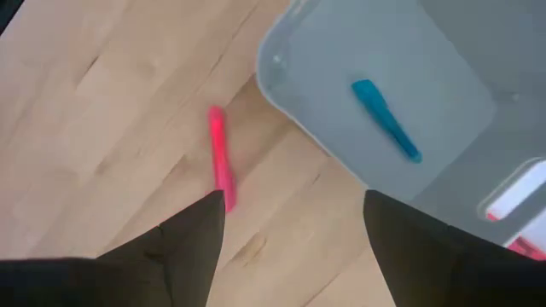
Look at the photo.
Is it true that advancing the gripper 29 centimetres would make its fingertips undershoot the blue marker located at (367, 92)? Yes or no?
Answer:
no
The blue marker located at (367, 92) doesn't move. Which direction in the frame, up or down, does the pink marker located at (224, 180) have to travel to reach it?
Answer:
up
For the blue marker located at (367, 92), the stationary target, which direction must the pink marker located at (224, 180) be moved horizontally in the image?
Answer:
right
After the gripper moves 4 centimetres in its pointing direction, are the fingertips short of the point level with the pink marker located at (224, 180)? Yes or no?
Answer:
yes
